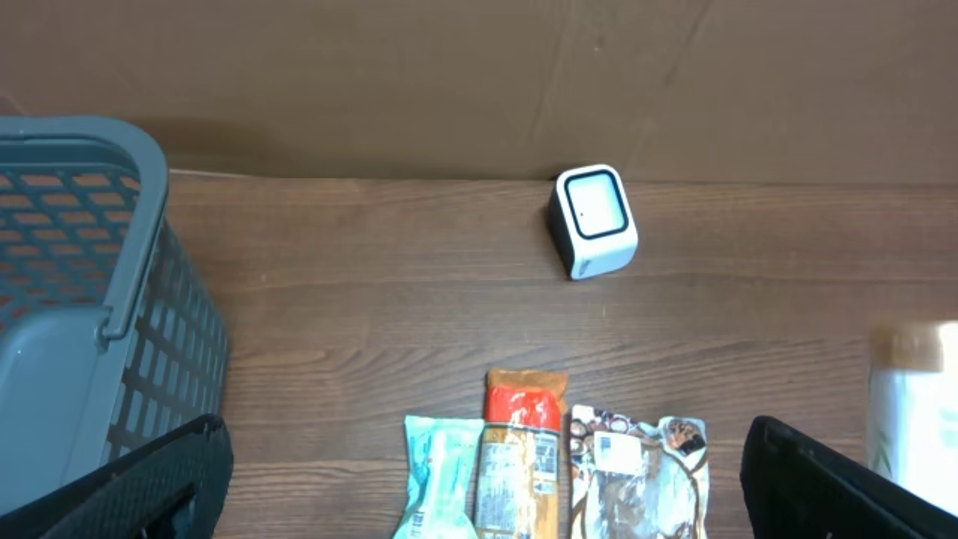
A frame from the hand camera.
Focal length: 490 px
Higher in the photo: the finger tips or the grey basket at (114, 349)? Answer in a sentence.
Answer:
In the photo, the grey basket at (114, 349) appears higher than the finger tips.
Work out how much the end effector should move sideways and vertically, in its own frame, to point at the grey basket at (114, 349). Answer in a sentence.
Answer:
To line the gripper up with the grey basket at (114, 349) in its own frame, it should move 22.7 cm left and 10.2 cm down.
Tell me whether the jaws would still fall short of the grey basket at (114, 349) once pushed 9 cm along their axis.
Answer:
Yes
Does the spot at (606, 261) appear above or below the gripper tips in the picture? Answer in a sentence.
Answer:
In the picture, the spot at (606, 261) is above the gripper tips.
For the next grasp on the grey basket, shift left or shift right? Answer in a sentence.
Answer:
To center on the grey basket, the arm must translate left.
